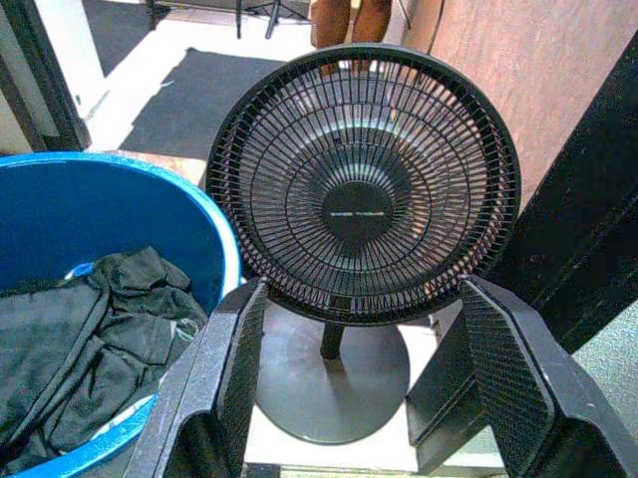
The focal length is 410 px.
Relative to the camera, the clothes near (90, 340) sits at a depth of 37.7 centimetres.
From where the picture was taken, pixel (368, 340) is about 84.6 centimetres away.
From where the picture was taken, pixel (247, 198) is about 45.4 centimetres away.
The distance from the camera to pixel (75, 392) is 35.6 centimetres.
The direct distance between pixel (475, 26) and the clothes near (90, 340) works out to 80.3 centimetres.
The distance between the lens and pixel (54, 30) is 100.3 centimetres.
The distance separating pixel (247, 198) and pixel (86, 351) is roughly 21.8 centimetres.
